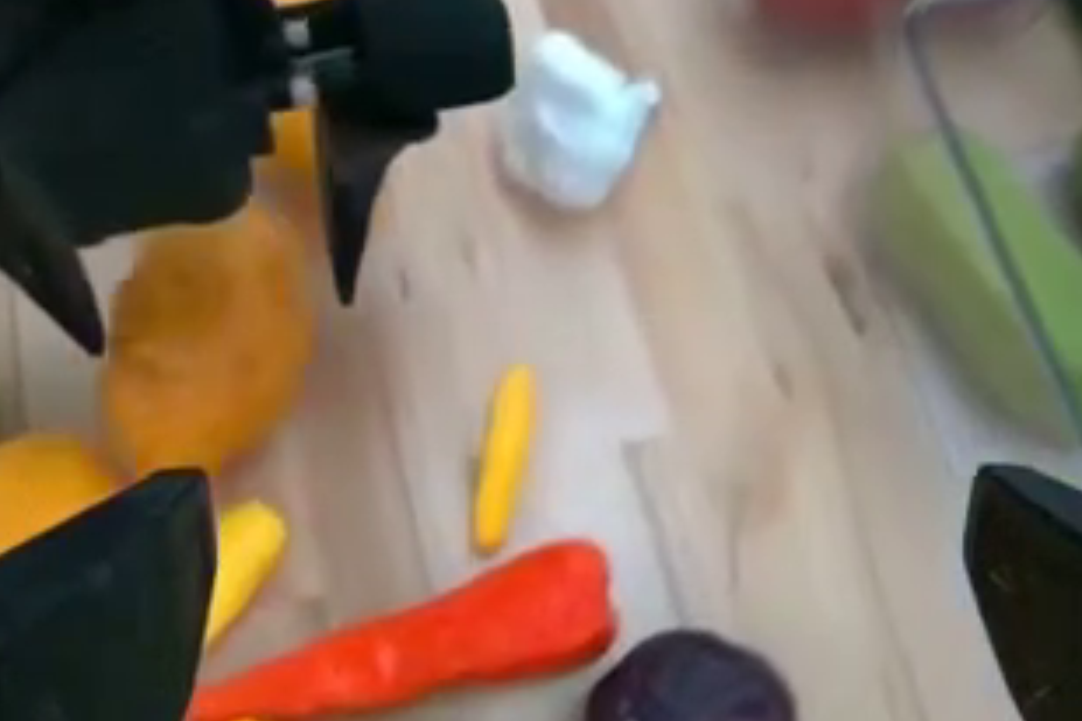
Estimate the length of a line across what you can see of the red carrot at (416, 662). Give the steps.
Actual span: about 10.9 cm
Opposite edges: (273, 720), (608, 586)
Apparent span = sqrt((608 - 273)^2 + (720 - 586)^2) = 361 px
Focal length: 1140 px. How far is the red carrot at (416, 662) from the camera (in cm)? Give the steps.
Depth = focal length * actual span / apparent span = 1140 * 10.9 / 361 = 34.4 cm
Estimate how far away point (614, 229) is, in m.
0.436
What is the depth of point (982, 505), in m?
0.104
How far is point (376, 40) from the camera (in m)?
0.282
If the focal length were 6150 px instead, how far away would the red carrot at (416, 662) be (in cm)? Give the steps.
Depth = focal length * actual span / apparent span = 6150 * 10.9 / 361 = 185.7 cm
